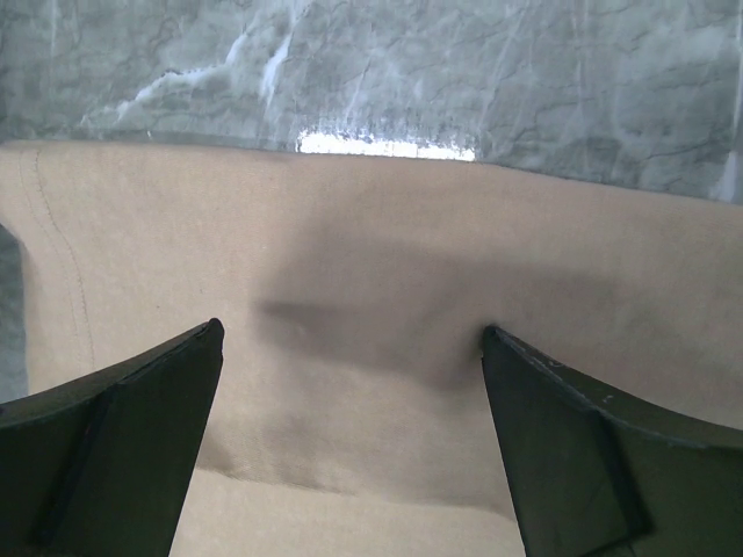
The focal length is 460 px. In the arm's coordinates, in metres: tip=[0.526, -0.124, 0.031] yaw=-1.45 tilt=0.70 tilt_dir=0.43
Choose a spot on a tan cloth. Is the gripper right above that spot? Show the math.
Tan cloth: at (352, 273)
Spot straight below the gripper: (362, 323)
Gap right in the picture ~ -0.004 m
Gap up in the picture ~ 0.018 m
Picture right, in the arm's axes = (cos(yaw), sin(yaw)) = (cos(-1.45), sin(-1.45)) = (0.121, -0.993)
Picture up, in the arm's axes = (-sin(yaw), cos(yaw)) = (0.993, 0.121)
Move = gap right * picture right + gap up * picture up = -0.004 * (0.121, -0.993) + 0.018 * (0.993, 0.121) = (0.017, 0.006) m
Goal = tip + move = (0.526, -0.124) + (0.017, 0.006) = (0.543, -0.118) m
Length of the move = sqrt(0.017**2 + 0.006**2) = 0.018 m
Lined up (within 0.02 m)? 0.018 < 0.02, so yes
